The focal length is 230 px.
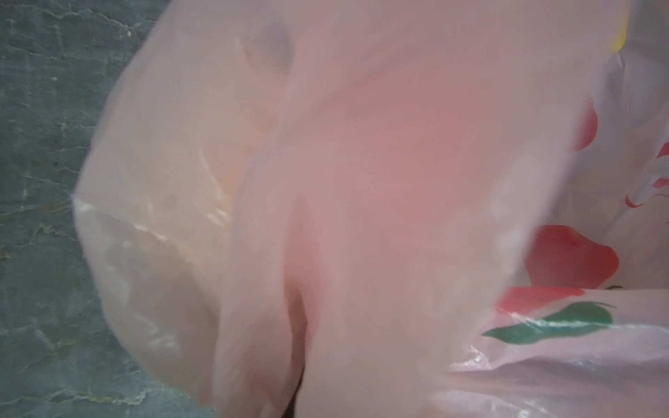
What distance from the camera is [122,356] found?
10.5cm

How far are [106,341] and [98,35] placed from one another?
0.13 m

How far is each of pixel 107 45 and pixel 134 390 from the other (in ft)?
0.49

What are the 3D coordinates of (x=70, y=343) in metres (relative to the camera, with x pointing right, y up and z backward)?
(-0.114, -0.059, -0.101)

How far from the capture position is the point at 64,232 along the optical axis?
10.3 cm

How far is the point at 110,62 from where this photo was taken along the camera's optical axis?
0.11 metres

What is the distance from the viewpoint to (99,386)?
10.3 centimetres

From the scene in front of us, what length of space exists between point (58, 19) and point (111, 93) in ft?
0.12

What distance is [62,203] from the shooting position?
4.09 inches

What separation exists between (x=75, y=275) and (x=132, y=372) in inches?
1.87

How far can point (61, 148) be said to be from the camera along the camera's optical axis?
0.10m

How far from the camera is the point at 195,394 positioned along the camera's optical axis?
114mm

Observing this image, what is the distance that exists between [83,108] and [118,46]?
0.03 m

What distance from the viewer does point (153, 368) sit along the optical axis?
109 millimetres

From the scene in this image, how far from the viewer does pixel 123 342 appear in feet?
0.35

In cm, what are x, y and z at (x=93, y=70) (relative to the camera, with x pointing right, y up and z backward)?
(-11.3, 5.6, -11.0)

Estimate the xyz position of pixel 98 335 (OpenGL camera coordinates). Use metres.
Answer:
(-0.105, -0.057, -0.104)

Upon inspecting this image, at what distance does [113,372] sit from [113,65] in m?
0.13
